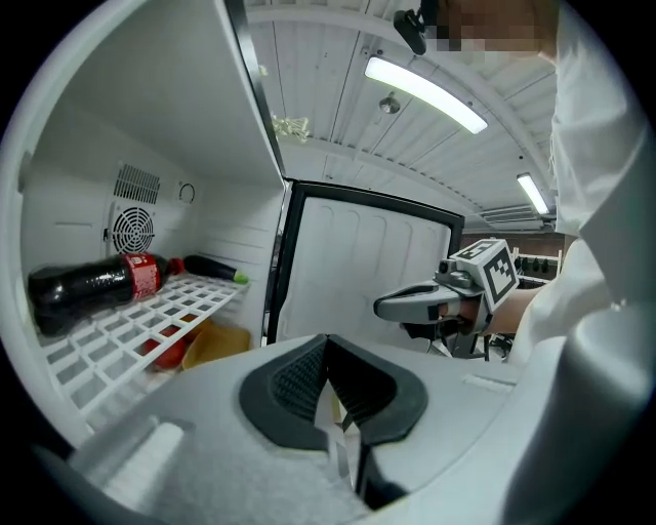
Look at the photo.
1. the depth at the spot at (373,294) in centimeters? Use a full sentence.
The z-distance from the camera to the spot at (373,294) is 33.8 centimeters.
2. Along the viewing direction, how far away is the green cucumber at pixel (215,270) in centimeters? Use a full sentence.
The green cucumber at pixel (215,270) is at a depth of 30.1 centimeters.
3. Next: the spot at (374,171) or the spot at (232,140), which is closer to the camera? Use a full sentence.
Of the two, the spot at (374,171) and the spot at (232,140), the one nearest the camera is the spot at (232,140).
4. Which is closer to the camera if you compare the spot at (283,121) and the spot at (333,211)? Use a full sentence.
Between the spot at (283,121) and the spot at (333,211), the one that comes first in depth is the spot at (283,121).
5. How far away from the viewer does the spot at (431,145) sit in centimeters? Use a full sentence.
From the lens, the spot at (431,145) is about 171.2 centimeters away.
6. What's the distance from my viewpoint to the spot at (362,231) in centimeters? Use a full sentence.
The spot at (362,231) sits 33.2 centimeters from the camera.
